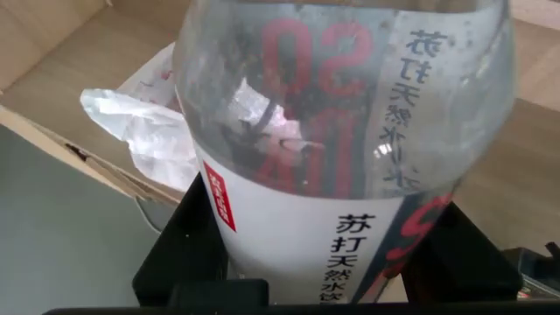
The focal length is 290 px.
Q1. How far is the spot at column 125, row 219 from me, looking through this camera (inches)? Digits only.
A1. 42.8

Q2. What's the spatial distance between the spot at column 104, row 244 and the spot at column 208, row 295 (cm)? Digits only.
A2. 121.4

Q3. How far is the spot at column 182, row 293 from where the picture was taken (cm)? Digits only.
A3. 6.2

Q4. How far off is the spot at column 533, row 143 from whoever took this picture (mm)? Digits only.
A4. 523

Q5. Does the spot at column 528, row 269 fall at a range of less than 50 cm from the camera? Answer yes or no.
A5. yes

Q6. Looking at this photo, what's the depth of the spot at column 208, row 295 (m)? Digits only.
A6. 0.061

